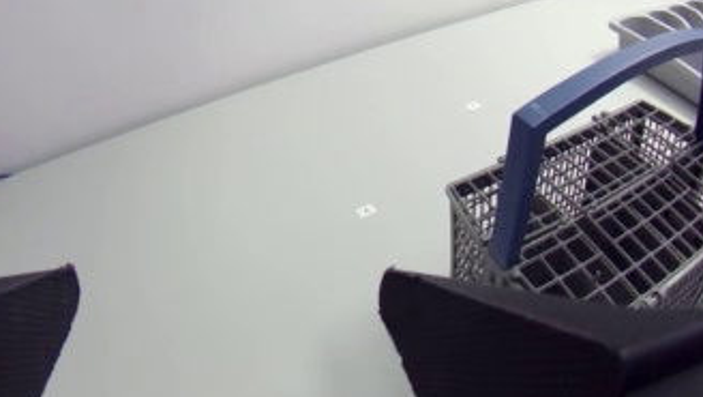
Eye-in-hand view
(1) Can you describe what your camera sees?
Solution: Between your two black gripper fingers is a pale tabletop with two small white markers, with a grey cutlery basket with a blue handle on the right, part of a grey compartmented tray behind it, and a white wall in the background.
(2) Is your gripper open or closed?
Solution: Your gripper is open, with a gap between its two black fingers.
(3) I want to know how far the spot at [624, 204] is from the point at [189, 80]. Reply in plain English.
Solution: Straight line: 66.3 centimetres.
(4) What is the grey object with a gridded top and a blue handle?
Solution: It is a dishwasher cutlery basket.
